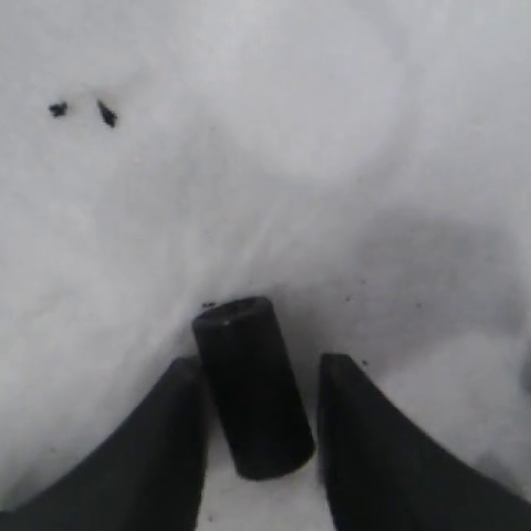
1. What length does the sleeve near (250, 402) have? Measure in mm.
37mm
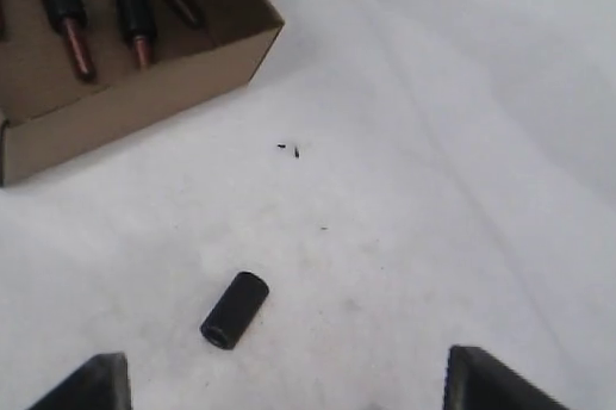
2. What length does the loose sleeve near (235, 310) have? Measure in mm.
36mm
